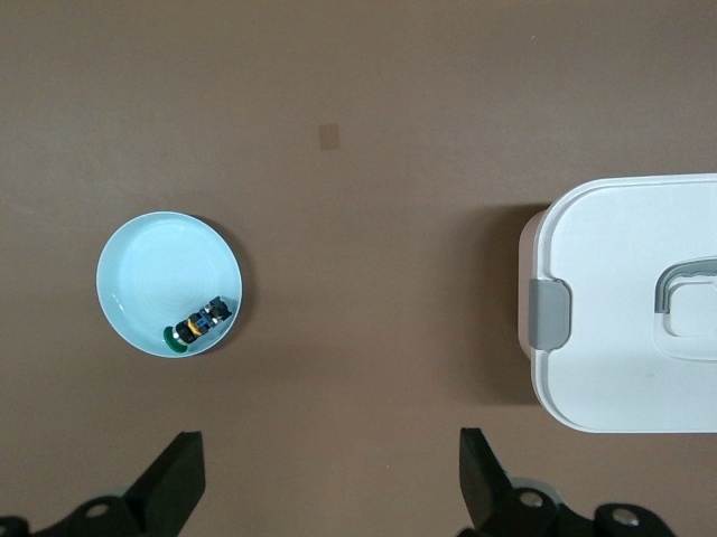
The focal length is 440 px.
For a 35 centimetres opening, is the plate narrow enough?
1) No
2) Yes
2
